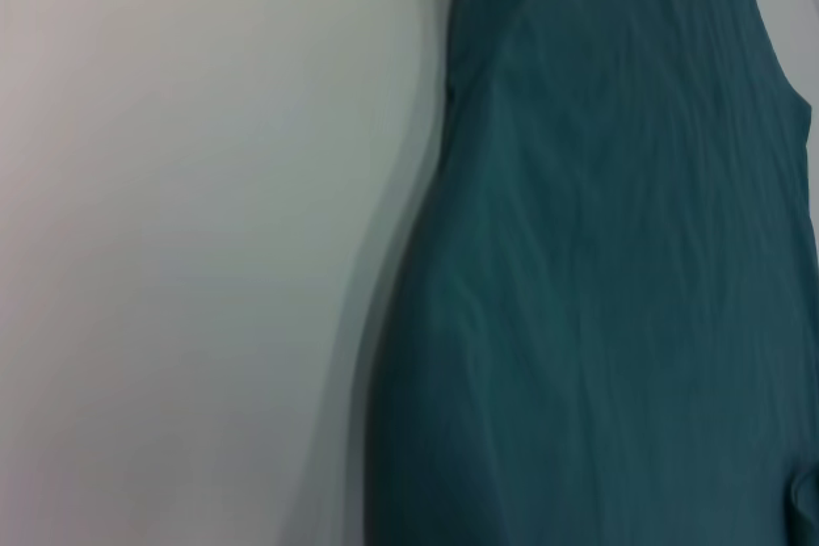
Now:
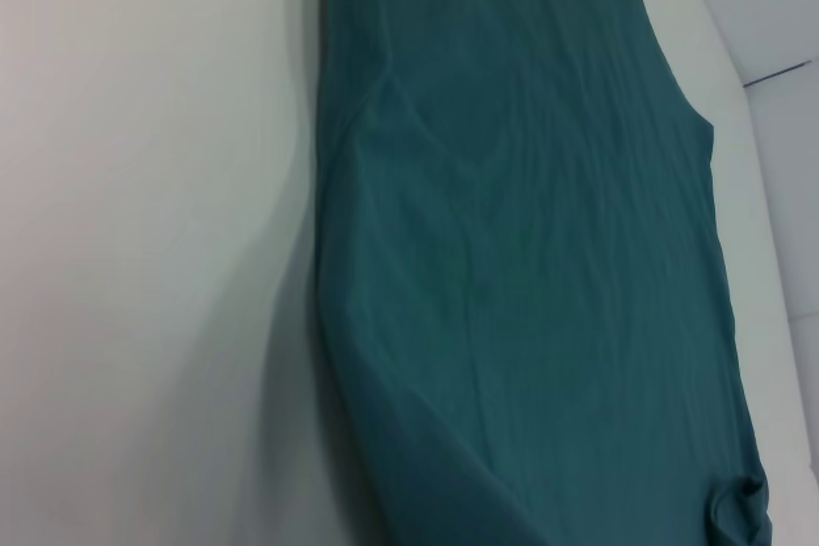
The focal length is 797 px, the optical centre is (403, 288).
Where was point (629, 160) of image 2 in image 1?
[730, 131]
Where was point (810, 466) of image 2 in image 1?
out of view
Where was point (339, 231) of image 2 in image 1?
[471, 163]
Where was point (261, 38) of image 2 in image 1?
out of view
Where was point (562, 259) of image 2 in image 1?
[666, 221]
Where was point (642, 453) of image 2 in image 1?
[732, 425]
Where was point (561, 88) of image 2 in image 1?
[671, 49]
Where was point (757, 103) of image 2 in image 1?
out of view
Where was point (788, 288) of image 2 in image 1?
out of view
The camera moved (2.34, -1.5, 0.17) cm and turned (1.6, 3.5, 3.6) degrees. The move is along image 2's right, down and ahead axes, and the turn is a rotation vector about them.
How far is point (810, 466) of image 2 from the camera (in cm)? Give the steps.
In image 1: out of view, so can't triangulate
Depth by eye ≈ 87.5 cm
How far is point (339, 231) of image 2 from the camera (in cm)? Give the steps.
In image 1: (471, 163)
Lens distortion: small
Without the rotation = (471, 163) rotated by (-1.6, -3.5, -3.6) degrees = (415, 184)
Parallax in x = 415 - 339 = 76 px
Pixels from centre = 415 - 403 = 12 px
Depth = (focal length × move right - pixels from centre × move ahead) / parallax = (797 × 2.34 - 12 × 0.17) / 76 = (1864.98 - 2.04) / 76 = 1862.94 / 76 = 24.5 cm
